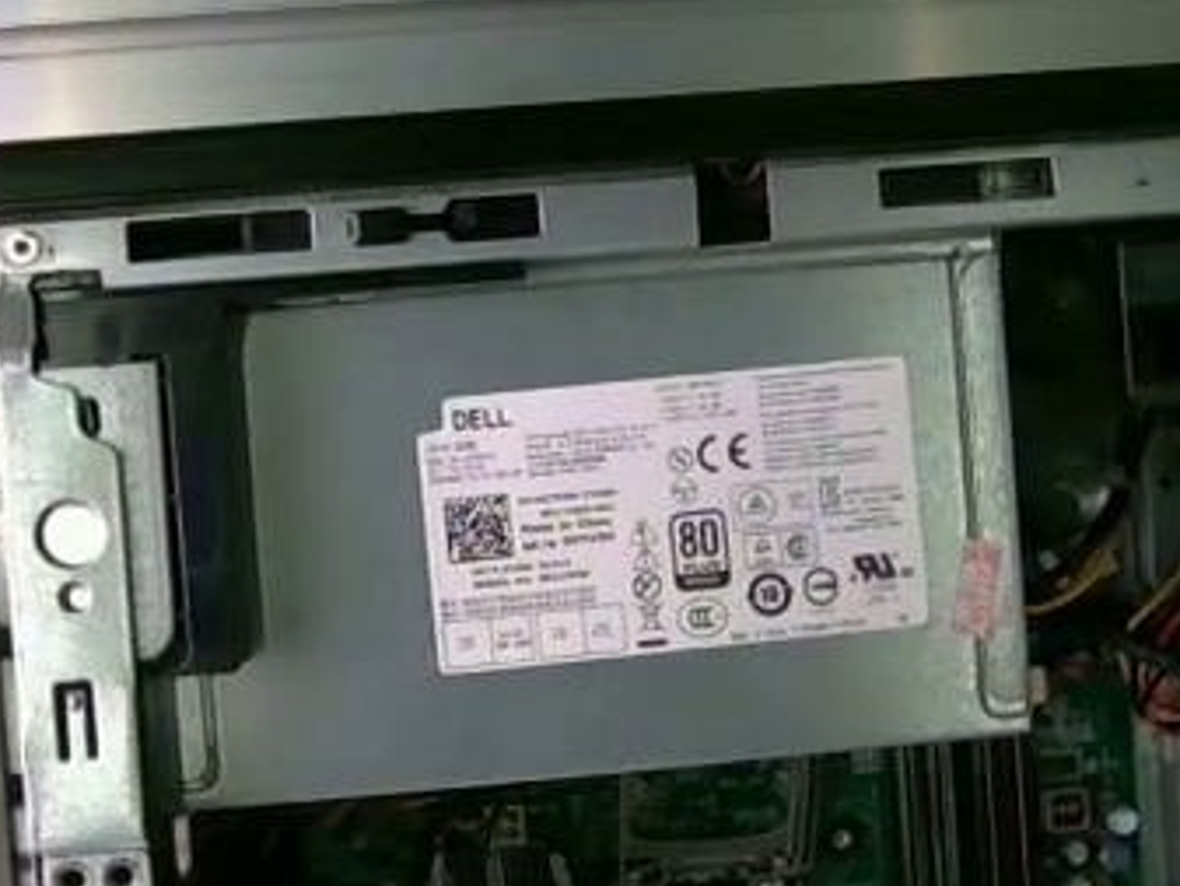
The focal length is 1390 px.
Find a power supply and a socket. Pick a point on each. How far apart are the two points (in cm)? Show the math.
Power supply: pixel (628, 527), depth ≈ 21.6 cm
Socket: pixel (705, 814), depth ≈ 36.0 cm
Difference across the image ≈ 9.0 cm
Depth difference = 36.0 − 21.6 = 14.4 cm
Total distance = √(difference across the image² + depth difference²) = √(9.0² + 14.4²) = 17.0 cm
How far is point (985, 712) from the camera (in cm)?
21.9
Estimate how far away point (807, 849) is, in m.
0.354
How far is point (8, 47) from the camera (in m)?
0.366
